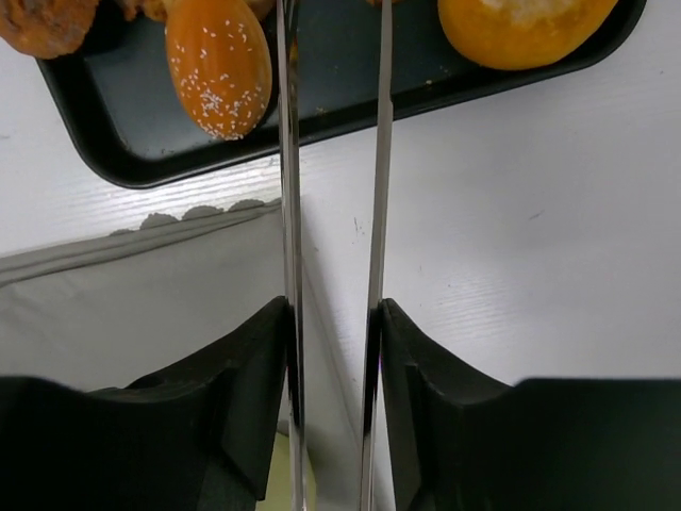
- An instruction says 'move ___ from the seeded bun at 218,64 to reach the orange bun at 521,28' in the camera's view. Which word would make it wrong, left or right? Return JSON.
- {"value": "left"}
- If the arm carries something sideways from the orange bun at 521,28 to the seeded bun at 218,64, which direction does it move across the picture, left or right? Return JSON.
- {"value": "left"}
